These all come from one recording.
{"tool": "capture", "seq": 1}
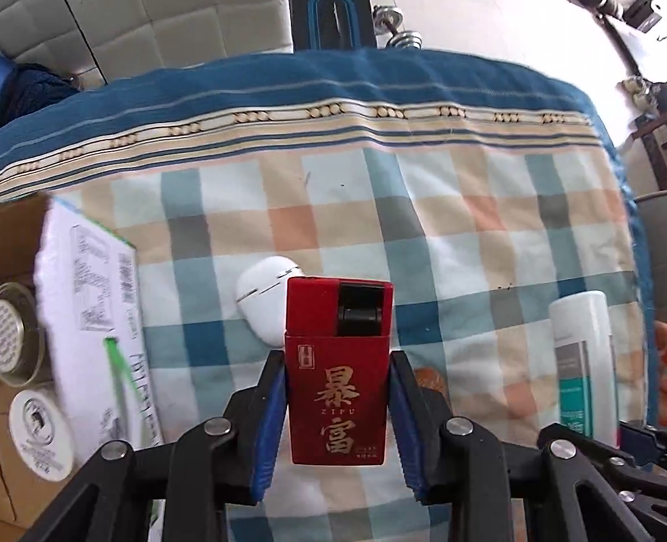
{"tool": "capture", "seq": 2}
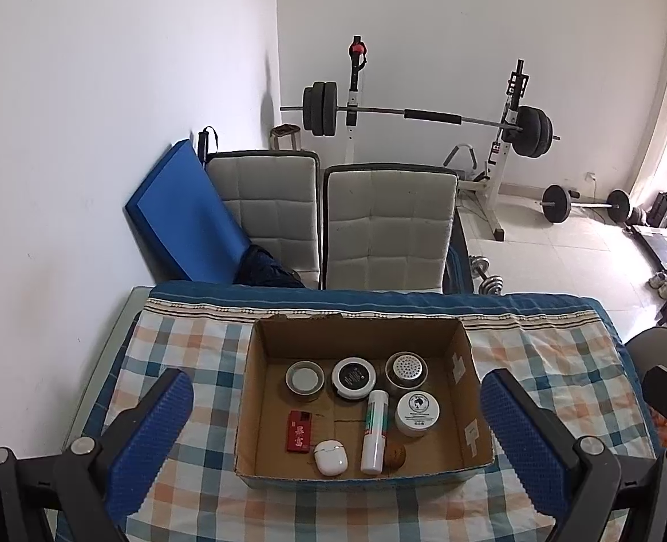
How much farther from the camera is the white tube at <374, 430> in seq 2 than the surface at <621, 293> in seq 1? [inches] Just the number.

9.7

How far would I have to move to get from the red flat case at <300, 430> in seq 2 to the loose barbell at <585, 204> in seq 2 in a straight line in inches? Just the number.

112.2

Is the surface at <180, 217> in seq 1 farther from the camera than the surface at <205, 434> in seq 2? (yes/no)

no

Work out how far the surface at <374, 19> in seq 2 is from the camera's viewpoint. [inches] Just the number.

67.1

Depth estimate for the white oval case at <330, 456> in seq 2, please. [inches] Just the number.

18.2

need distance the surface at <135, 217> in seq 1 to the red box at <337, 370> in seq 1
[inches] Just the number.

7.8

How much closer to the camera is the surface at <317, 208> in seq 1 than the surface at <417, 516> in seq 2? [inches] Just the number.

6.6

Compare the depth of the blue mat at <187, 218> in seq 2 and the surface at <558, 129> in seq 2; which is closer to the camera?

blue mat at <187, 218> in seq 2

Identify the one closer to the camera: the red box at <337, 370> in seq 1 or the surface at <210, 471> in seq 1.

surface at <210, 471> in seq 1

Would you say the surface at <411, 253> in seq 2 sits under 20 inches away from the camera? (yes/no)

no

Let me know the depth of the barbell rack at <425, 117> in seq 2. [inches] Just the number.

71.5

